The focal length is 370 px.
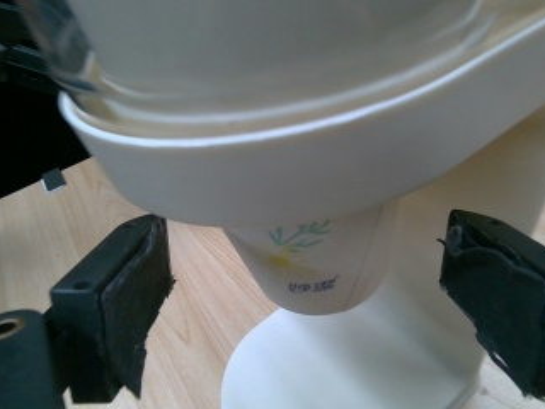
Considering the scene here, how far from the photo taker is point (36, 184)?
439mm

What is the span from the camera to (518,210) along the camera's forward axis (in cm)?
11.2

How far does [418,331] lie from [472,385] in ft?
0.115

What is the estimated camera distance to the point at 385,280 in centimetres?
19.4

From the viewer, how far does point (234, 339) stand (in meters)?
0.237

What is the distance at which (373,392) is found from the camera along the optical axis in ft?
0.612

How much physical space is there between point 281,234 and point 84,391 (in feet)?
0.169

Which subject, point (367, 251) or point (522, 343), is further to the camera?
point (367, 251)

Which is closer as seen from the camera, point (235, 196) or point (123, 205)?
point (235, 196)

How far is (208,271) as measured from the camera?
0.934 ft

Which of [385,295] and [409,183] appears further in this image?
[385,295]

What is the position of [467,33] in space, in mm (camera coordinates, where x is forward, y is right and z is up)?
(61, 32, 28)

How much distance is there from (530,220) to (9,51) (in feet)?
0.971

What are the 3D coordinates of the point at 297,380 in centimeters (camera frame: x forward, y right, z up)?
(19.9, 1.3, -9.5)

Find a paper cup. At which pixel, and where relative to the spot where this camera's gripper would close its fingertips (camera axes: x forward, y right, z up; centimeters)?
(307, 259), offset (-1.3, 0.0, -0.8)

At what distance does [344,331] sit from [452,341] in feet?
0.196

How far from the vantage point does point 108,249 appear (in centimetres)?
7.7

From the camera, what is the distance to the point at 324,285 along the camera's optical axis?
10.8cm
